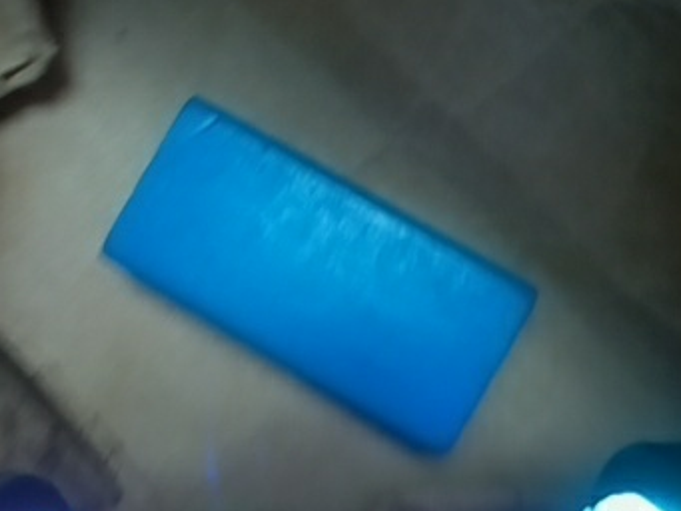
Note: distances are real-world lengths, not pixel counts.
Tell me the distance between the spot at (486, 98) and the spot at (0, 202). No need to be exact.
8 cm or so.

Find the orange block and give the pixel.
I can't spot any orange block.

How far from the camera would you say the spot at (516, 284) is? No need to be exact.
Approximately 10 cm.

